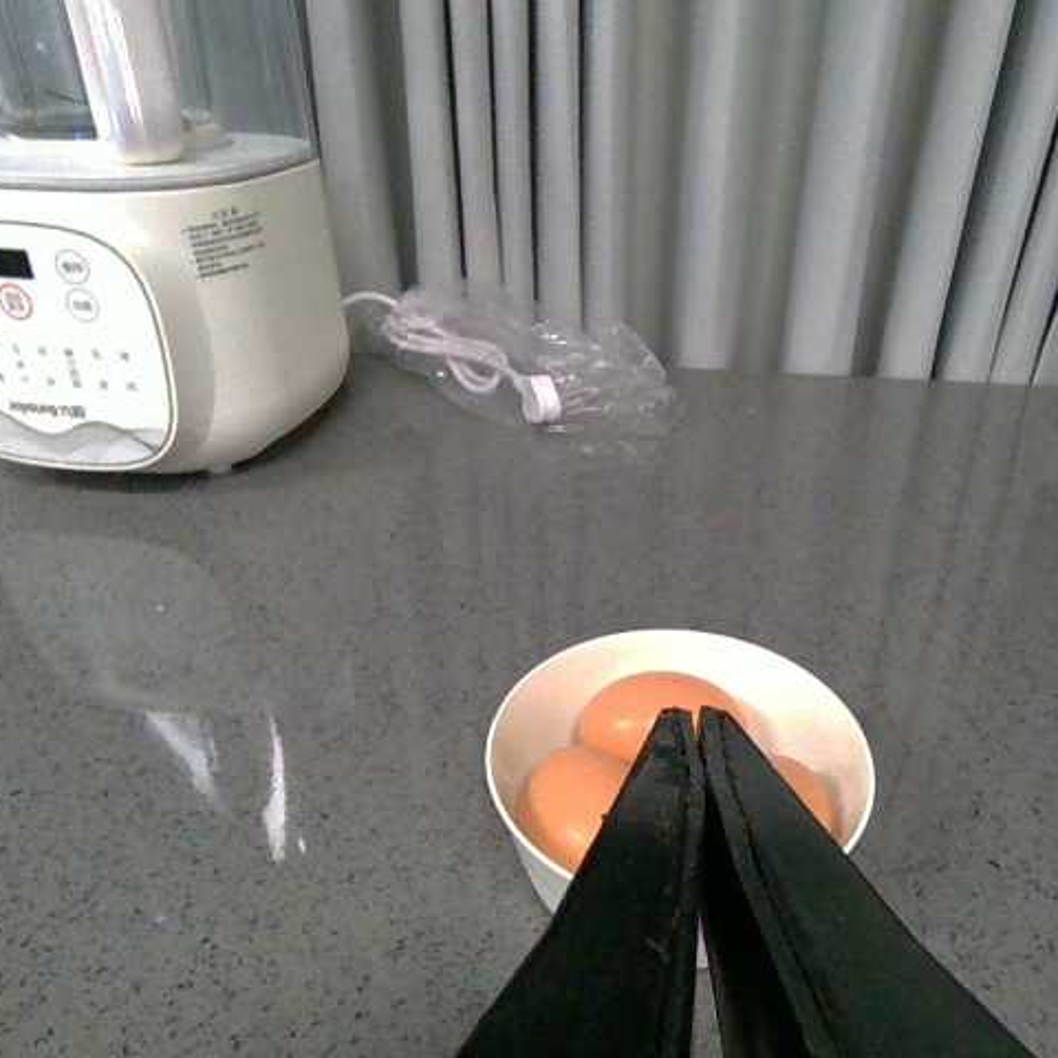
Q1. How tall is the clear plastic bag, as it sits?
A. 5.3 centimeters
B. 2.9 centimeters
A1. A.

